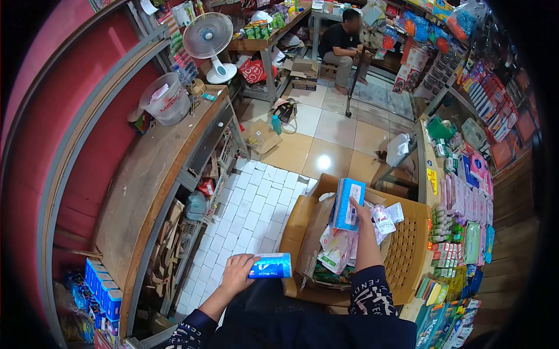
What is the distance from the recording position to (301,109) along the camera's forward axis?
1.742 metres

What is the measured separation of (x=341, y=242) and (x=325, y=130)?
1234 mm

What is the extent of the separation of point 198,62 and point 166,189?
1019 millimetres

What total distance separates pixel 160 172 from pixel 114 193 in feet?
1.250

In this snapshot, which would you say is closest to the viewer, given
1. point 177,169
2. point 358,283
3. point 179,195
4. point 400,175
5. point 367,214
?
point 358,283

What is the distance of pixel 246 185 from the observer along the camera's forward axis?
1486 mm

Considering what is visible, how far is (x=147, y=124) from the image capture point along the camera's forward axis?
864 millimetres

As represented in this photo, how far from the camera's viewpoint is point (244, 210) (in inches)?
55.71

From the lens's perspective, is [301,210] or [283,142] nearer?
[301,210]

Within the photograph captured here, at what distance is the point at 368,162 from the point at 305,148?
0.608m

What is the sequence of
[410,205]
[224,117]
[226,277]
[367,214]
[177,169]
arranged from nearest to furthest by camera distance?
[226,277] < [367,214] < [410,205] < [177,169] < [224,117]

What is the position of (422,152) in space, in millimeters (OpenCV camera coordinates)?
(768, -113, 670)

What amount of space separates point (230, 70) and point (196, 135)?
711 millimetres

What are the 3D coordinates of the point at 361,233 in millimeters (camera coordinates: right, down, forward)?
(281, 186, 488)

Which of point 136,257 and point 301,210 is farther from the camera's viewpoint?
point 301,210

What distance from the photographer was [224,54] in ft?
4.159

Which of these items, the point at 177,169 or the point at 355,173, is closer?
the point at 177,169

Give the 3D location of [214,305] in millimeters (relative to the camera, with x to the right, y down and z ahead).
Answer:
(-146, 333, 345)

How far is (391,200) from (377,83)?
6.295 feet

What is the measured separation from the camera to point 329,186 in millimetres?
809

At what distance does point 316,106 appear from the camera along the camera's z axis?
1.721m

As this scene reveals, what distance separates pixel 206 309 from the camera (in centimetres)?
32.8

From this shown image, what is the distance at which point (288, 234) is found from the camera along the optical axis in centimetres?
94.1
